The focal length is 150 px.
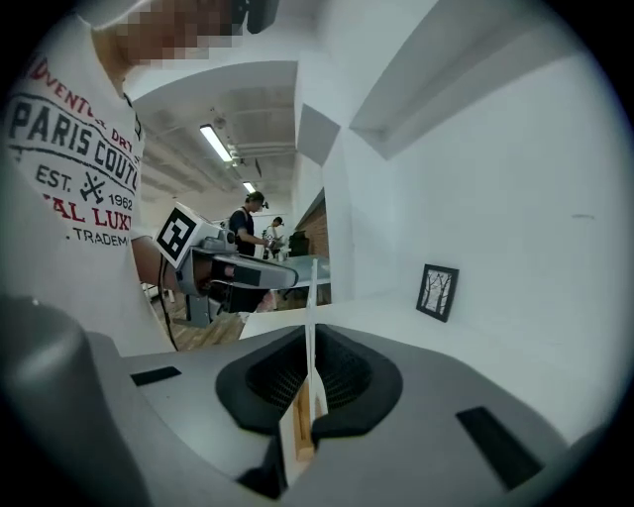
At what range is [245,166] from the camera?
9.510 feet

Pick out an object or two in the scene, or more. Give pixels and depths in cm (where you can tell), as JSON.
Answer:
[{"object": "long ceiling light", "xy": [216, 142], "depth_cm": 182.1}, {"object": "card", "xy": [311, 319]}]

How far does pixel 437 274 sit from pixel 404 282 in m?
0.176

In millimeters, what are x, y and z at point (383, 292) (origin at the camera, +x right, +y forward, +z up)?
(288, 584, -177)

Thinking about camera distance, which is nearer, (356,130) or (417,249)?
(417,249)

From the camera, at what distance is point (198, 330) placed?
4.939 ft

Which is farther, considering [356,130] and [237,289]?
[356,130]

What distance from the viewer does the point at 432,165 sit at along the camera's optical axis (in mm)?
350

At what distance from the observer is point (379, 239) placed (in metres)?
0.565

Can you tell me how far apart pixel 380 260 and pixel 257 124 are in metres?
2.683

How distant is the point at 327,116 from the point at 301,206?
6.452ft

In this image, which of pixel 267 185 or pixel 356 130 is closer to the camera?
pixel 356 130

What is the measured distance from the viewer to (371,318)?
1.390ft

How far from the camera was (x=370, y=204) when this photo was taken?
551mm

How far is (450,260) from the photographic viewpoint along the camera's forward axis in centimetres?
33.7

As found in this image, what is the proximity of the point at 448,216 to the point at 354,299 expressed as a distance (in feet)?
1.448

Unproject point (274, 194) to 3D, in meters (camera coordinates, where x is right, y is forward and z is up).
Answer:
(-1.178, 4.165, 1.634)

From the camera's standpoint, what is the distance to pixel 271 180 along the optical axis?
12.379 feet
